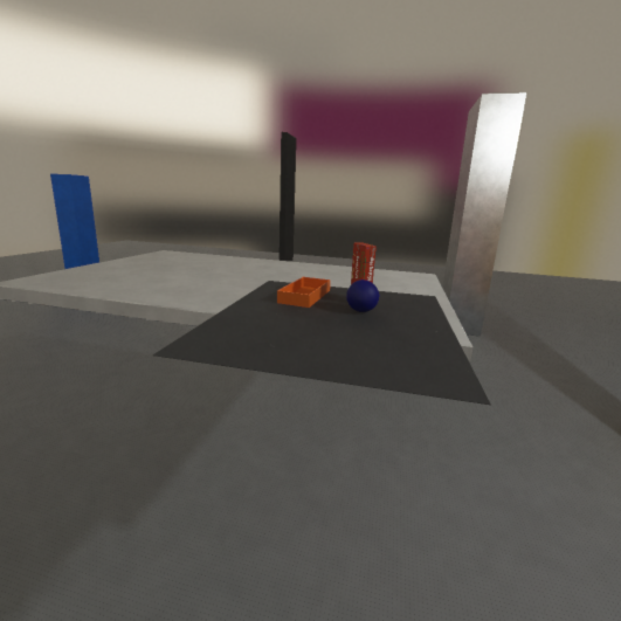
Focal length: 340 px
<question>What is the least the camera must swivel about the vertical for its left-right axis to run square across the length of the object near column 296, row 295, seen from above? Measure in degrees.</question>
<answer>19 deg</answer>
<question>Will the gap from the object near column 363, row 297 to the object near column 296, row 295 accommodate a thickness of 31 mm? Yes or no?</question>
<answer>yes</answer>
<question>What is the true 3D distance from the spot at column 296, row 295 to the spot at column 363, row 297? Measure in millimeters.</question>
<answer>122 mm</answer>
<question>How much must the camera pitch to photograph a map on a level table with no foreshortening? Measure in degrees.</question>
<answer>72 deg</answer>
